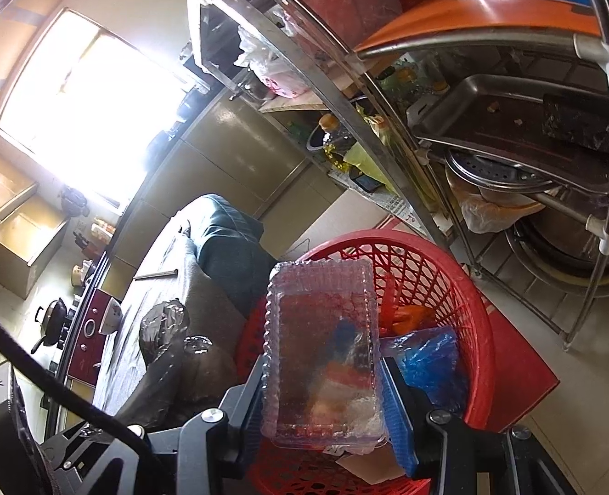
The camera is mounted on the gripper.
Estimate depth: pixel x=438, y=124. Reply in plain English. Its depth is about 372 millimeters.
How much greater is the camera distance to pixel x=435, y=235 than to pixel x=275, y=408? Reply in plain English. Estimated 484 millimeters.
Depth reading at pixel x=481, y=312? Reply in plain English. About 137 millimeters.
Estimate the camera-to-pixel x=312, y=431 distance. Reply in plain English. It's 82 millimeters away.
